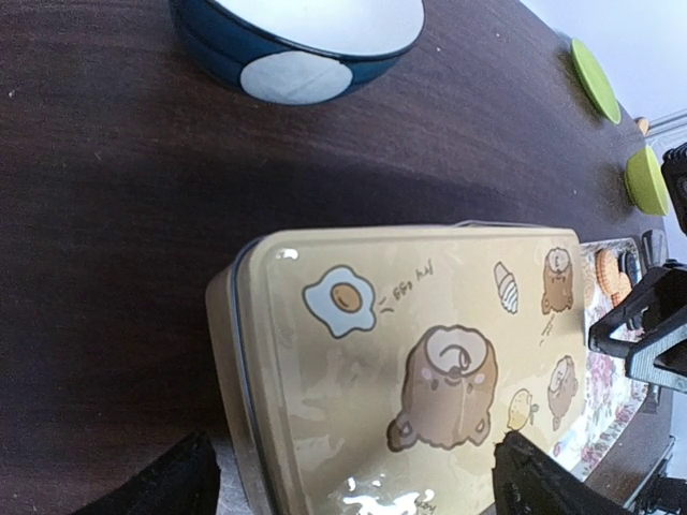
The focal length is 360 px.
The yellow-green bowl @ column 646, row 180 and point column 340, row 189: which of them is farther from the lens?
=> yellow-green bowl @ column 646, row 180
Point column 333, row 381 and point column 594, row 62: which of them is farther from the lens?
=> point column 594, row 62
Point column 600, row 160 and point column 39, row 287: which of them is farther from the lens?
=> point column 600, row 160
